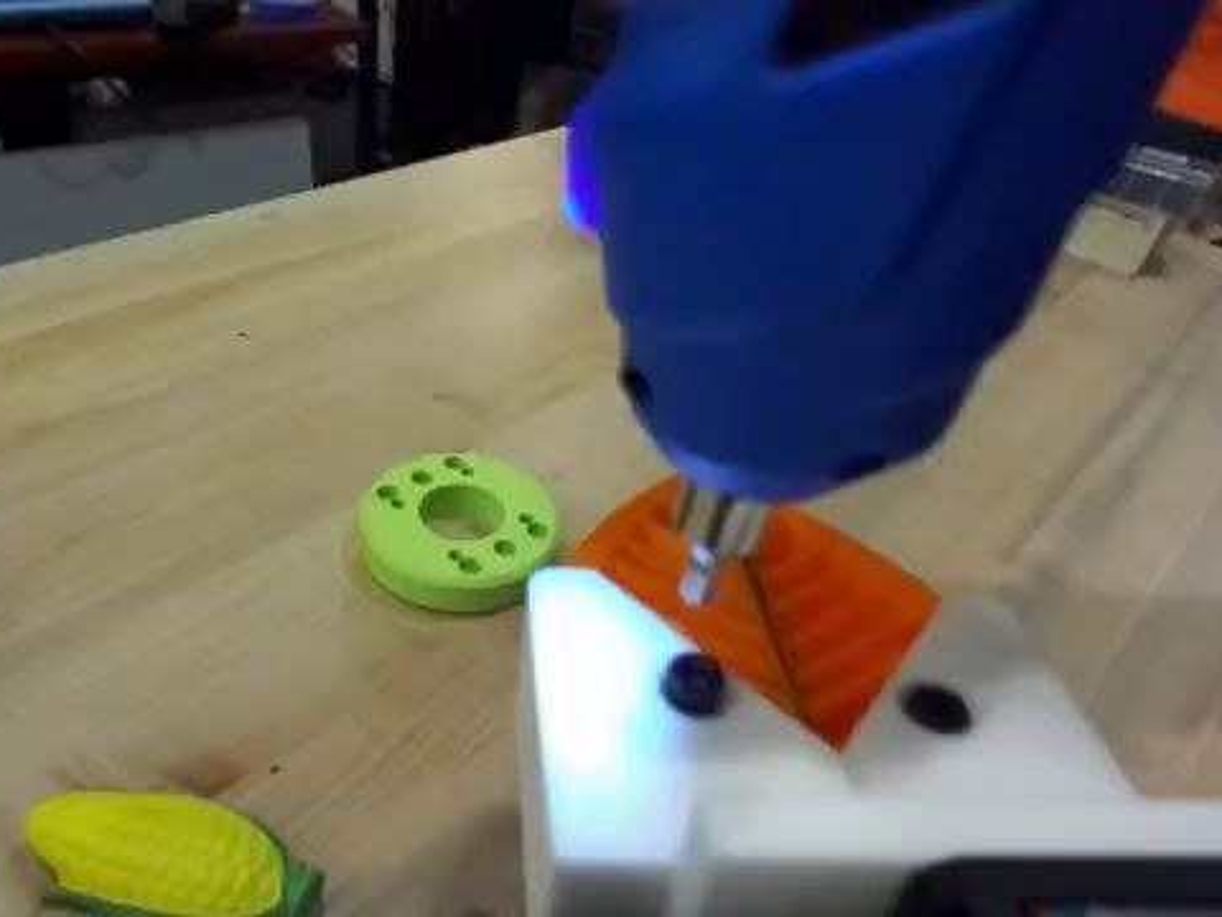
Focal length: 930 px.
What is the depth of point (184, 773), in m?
0.32
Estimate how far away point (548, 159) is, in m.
0.83
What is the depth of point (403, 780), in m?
0.33
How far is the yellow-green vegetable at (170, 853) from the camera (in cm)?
28.2
